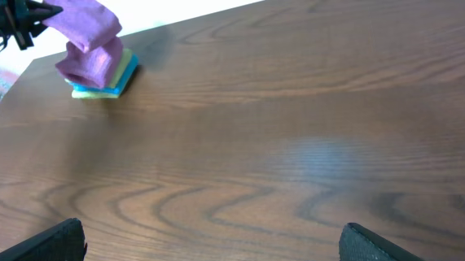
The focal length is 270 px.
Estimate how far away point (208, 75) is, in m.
0.594
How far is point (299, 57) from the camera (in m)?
0.523
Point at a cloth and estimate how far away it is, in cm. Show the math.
Pixel: (87, 68)
Edges: (67, 46), (114, 69)
Span in the image = √((114 − 67)² + (69 − 46)²) = 52 px
Actual span ≈ 12.8 cm
Distance from the camera = focal length × actual span / span in the image = 270 × 12.8 / 52 = 66.5 cm
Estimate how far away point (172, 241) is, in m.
0.406
